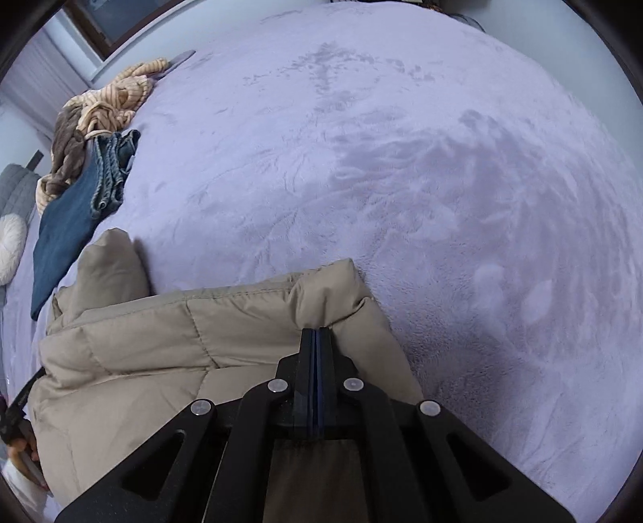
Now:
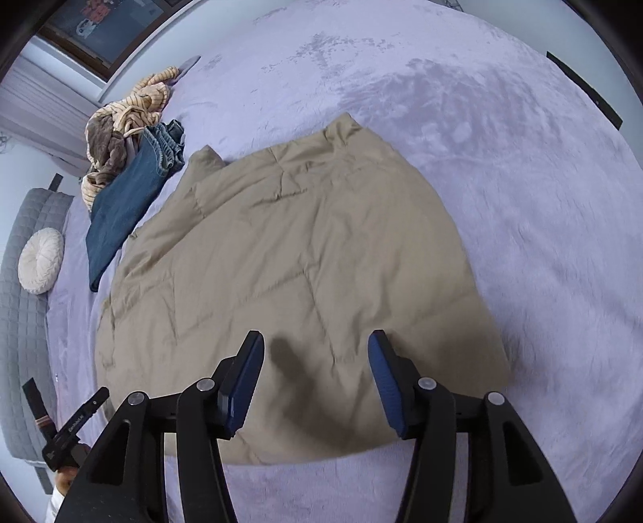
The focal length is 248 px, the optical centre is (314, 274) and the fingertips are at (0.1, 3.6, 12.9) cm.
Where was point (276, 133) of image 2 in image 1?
[212, 220]
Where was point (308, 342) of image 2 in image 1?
out of view
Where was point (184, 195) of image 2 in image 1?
[75, 330]
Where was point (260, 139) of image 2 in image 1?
[187, 224]
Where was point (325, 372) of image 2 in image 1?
out of view
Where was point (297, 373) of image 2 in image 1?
out of view
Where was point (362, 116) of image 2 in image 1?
[371, 221]
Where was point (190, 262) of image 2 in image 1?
[85, 439]
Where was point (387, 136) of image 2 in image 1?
[411, 289]
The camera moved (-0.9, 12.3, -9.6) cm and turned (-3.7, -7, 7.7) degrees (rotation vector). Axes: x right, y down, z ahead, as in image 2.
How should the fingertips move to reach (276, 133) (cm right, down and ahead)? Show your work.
Same point in image 1: (212, 220)
Lens distortion: too large to triangulate
Depth: about 25.6 cm
Right of the camera: about -4.5 cm
Down from the camera: about -16.6 cm
Offset = (right, down, depth) - fingertips = (-4.5, -16.6, 25.6) - (0.1, 3.6, 12.9) = (-4.6, -20.2, 12.7) cm
Between the fingers? no
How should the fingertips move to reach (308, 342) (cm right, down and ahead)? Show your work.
Same point in image 1: out of view, so can't triangulate
Depth: about 14.3 cm
Right of the camera = (x - centre x) * depth / focal length = (308 - 314) * 14.3 / 248 = -0.3 cm
Down from the camera = (y - centre y) * depth / focal length = (342 - 274) * 14.3 / 248 = 3.9 cm
Offset = (right, down, depth) - fingertips = (-0.3, 3.9, 14.3) - (0.1, 3.6, 12.9) = (-0.4, 0.3, 1.4) cm
Between the fingers? maybe
